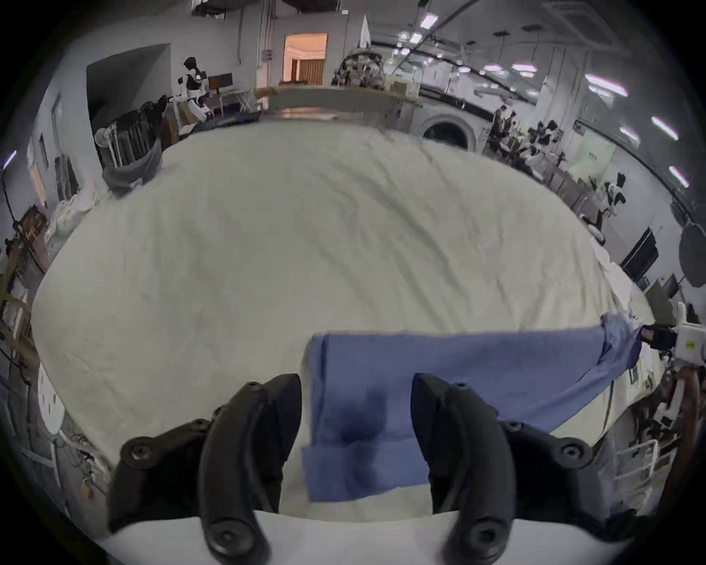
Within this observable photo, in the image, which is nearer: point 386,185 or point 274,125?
point 386,185

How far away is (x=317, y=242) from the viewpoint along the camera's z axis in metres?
0.245

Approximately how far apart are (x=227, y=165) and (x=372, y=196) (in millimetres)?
317

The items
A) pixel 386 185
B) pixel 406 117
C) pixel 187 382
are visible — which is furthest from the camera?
pixel 406 117

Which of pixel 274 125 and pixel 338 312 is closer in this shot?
pixel 338 312

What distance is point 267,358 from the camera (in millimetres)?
161

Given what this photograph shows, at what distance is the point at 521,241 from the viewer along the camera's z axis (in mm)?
344

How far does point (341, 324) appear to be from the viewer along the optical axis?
191 millimetres

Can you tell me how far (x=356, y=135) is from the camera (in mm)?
581

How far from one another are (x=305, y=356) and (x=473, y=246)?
0.965ft

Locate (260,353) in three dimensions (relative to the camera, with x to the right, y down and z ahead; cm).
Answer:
(-7.9, 6.1, 16.3)

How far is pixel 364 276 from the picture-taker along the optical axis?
22.8 cm

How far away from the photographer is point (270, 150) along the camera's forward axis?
1.346 ft

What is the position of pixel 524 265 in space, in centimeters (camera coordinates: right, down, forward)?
(31.3, -3.3, 30.0)

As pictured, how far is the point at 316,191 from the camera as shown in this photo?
0.313 metres

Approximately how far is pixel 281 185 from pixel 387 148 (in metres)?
0.379

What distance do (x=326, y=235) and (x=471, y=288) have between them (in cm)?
19.9

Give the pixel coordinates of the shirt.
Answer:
[438, 366]
